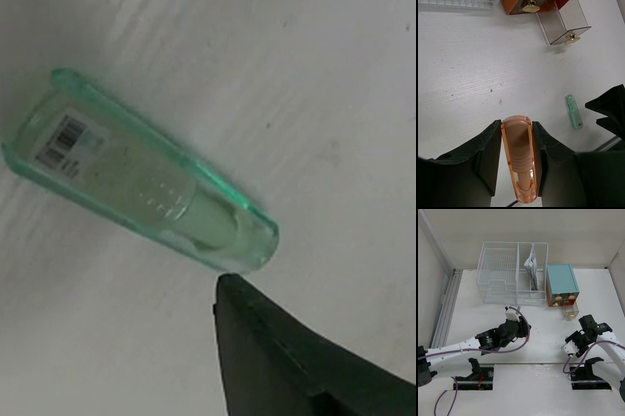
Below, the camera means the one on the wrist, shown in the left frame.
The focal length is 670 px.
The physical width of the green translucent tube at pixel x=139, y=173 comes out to 0.027 m.
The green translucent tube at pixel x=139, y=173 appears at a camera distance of 0.169 m.
